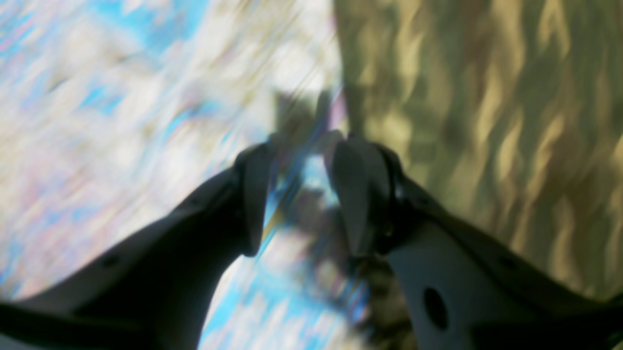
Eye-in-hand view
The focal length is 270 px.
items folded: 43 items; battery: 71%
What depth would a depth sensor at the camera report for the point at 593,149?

~15.1cm.

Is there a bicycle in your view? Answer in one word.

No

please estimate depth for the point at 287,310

~20.2cm.

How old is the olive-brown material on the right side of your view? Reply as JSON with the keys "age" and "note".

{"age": null, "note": "can't tell from a photo"}

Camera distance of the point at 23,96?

~16.7cm.

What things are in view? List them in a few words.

Black gripper fingers, blue-and-white patterned surface, olive-brown material

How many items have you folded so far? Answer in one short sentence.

I have folded 43 items so far.

